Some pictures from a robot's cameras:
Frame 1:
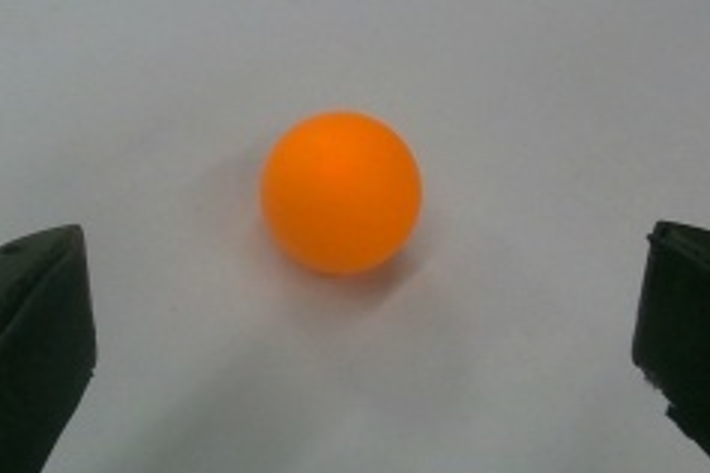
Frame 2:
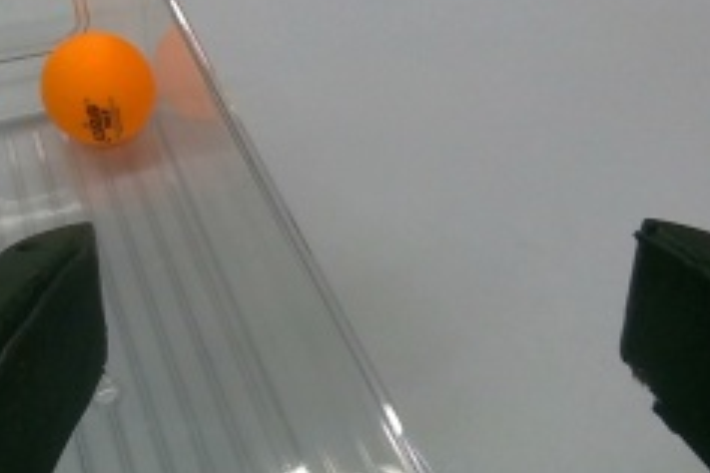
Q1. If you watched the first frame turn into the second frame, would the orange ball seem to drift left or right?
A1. left

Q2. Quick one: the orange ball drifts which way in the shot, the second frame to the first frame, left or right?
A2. right

